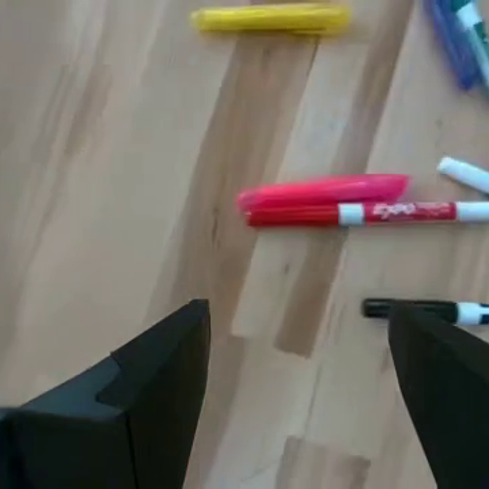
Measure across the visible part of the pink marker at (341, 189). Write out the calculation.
True size ≈ 8.7 cm
Endpoints: (238, 196), (406, 186)
Size in pixels = sqrt((406 - 238)^2 + (196 - 186)^2) = 168 px
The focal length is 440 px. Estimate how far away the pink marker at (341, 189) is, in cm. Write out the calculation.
Distance from the camera = focal length * true size / size in pixels = 440 * 8.7 / 168 = 22.8 cm
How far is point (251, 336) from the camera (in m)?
0.226
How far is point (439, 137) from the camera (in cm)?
23.6
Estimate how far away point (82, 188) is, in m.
0.234
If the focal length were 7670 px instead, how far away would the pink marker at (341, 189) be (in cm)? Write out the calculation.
Distance from the camera = focal length * true size / size in pixels = 7670 * 8.7 / 168 = 397.2 cm
